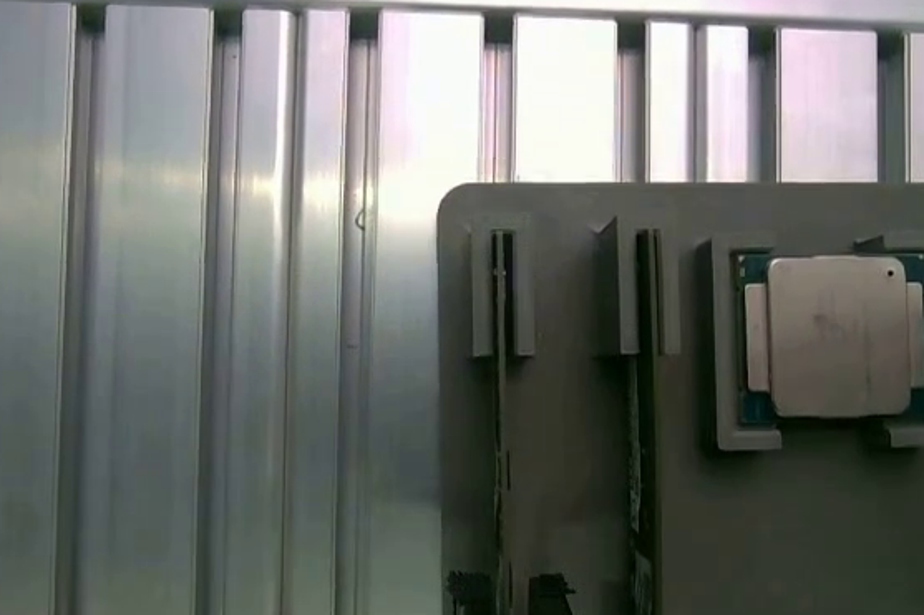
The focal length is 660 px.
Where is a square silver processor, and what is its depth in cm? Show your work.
Pixel: (838, 322)
Edges: (836, 258), (842, 417)
Apparent span = sqrt((842 - 836)^2 + (417 - 258)^2) = 159 px
Physical span ≈ 4.2 cm
Depth = focal length * physical span / apparent span = 660 * 4.2 / 159 = 17.4 cm
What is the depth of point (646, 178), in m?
0.192
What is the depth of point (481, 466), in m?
0.180
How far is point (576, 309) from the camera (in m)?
0.183
